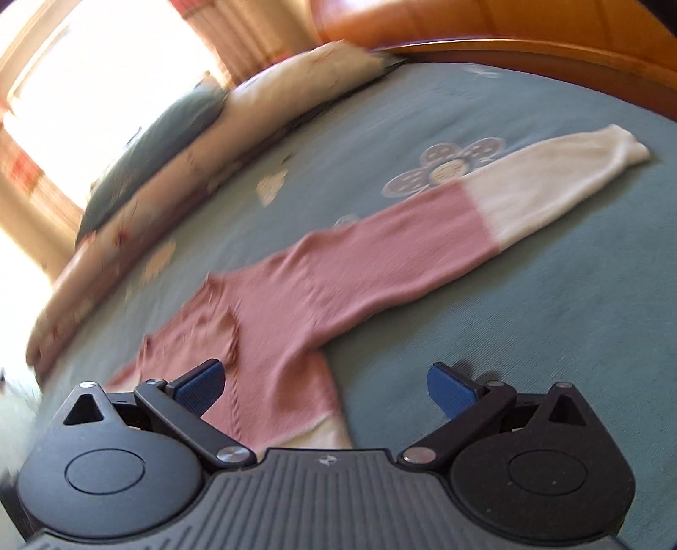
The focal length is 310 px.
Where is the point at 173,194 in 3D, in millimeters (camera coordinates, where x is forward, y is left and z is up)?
(789, 433, 272)

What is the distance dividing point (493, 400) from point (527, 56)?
23.54 inches

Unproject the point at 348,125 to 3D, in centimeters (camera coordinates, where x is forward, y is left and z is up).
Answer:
(60.0, -4.5, 34.9)

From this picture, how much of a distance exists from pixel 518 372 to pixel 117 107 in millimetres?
2818

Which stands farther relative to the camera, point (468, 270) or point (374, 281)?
point (374, 281)

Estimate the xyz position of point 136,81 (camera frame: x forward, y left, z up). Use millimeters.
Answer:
(1690, 1463, 1610)

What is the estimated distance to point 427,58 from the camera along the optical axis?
0.637 meters

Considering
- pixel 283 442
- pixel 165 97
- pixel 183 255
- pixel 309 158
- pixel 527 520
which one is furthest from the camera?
pixel 165 97

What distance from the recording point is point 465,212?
0.883ft

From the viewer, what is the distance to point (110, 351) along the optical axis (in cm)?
59.2

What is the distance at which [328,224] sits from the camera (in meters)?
0.397

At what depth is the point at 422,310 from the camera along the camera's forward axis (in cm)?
24.1

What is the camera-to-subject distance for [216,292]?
42.4 centimetres

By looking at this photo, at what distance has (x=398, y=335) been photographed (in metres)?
0.239

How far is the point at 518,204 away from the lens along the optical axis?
235mm

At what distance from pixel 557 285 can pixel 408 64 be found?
82.5 cm

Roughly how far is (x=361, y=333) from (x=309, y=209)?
24.9 cm

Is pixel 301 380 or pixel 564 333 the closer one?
pixel 564 333

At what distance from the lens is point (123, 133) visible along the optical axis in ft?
6.281

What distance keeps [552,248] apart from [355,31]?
1.133 metres

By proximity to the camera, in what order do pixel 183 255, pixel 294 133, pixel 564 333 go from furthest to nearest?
pixel 294 133 → pixel 183 255 → pixel 564 333

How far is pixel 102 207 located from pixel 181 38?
174.0cm

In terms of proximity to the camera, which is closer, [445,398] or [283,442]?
[445,398]
